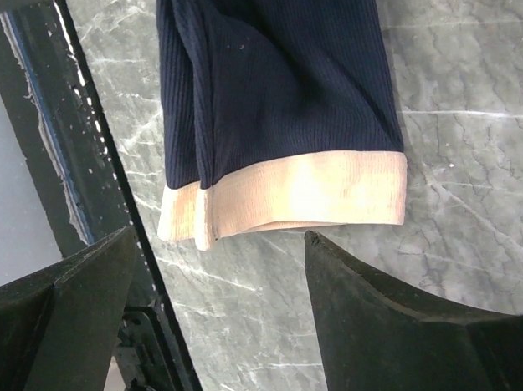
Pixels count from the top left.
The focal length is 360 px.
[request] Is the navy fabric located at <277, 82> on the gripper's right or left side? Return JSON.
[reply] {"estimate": "right"}
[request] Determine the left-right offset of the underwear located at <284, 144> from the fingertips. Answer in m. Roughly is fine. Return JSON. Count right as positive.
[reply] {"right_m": 0.04}
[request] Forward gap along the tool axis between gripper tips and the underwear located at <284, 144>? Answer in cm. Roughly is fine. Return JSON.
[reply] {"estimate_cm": 7}
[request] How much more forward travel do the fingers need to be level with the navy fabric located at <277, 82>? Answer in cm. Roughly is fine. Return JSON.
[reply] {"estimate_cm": 9}
